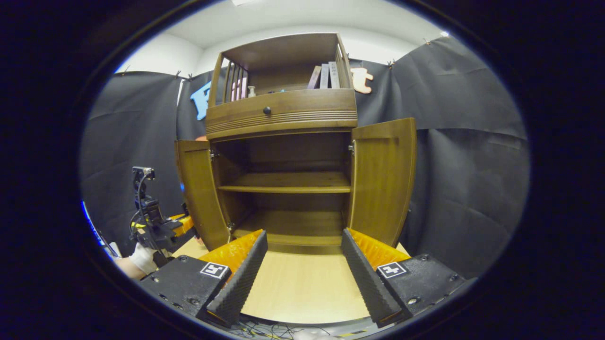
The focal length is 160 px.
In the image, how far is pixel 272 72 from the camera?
2.500 feet

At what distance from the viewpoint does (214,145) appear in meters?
0.54

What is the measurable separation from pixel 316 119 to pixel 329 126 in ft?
0.16

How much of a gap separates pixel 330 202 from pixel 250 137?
0.63 meters

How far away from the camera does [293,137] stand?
82.5 centimetres

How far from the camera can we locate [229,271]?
6.8 cm

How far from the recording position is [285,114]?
0.46 m

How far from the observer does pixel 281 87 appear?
0.78 metres

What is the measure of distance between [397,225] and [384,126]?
0.22 m

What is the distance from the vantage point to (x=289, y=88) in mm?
782

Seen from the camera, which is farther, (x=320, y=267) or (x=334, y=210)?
(x=334, y=210)

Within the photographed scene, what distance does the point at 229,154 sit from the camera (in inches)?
26.08

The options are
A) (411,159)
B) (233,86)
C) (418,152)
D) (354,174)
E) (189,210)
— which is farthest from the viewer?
(418,152)

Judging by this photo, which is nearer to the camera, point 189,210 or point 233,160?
point 189,210

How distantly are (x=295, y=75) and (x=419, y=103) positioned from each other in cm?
87.3

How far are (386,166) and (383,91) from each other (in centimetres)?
109.5

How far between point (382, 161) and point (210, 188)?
566mm

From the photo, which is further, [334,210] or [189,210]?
[334,210]

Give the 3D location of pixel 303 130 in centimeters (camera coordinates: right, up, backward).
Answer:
(0.0, 16.0, -46.7)

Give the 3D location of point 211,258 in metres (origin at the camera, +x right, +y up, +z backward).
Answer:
(-0.070, -0.073, -0.083)

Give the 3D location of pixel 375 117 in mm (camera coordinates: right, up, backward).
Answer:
(543, 479, -974)

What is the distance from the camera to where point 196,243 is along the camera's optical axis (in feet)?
1.91

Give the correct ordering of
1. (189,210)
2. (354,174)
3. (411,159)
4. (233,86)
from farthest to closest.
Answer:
(233,86)
(354,174)
(189,210)
(411,159)
